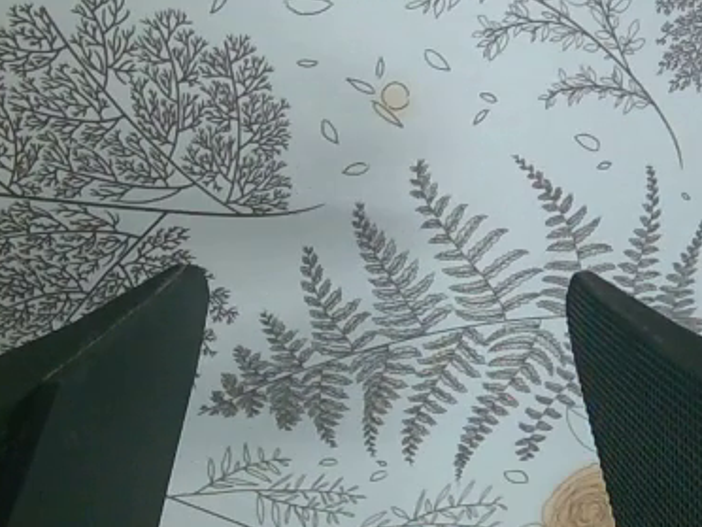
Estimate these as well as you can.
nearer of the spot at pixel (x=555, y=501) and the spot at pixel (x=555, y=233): spot at pixel (x=555, y=233)
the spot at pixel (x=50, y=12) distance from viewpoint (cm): 16.5
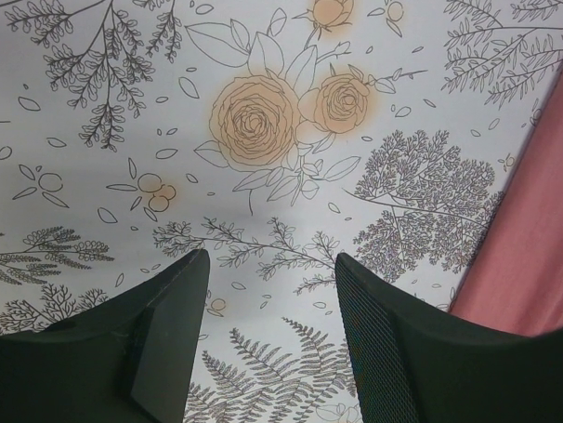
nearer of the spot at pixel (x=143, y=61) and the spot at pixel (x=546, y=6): spot at pixel (x=143, y=61)
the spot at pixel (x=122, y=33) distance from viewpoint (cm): 12.8
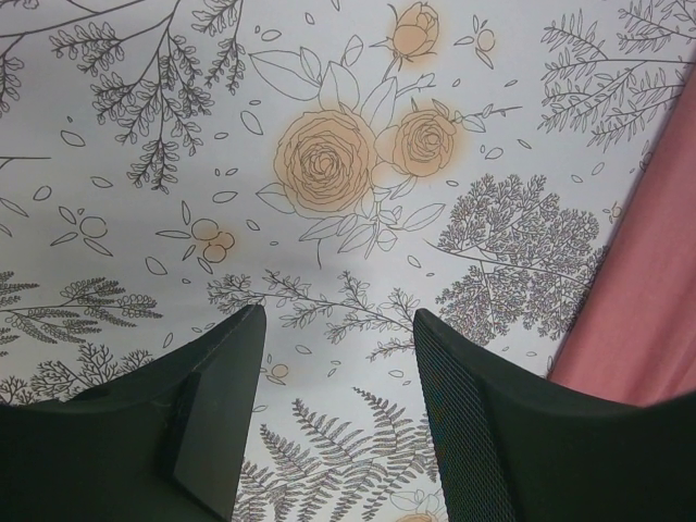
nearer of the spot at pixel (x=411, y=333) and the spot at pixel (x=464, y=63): spot at pixel (x=464, y=63)
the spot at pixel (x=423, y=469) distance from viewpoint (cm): 24.4
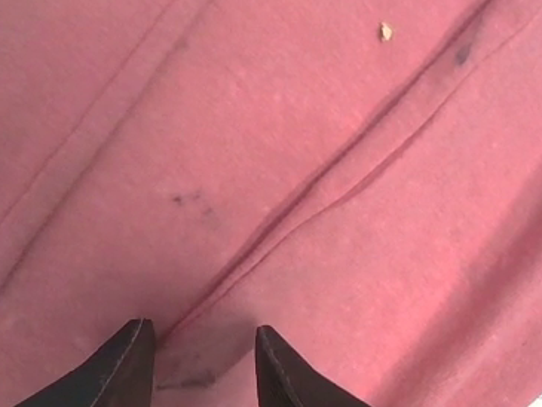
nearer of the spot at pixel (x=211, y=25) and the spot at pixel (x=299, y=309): spot at pixel (x=211, y=25)
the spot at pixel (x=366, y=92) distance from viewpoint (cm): 14.8
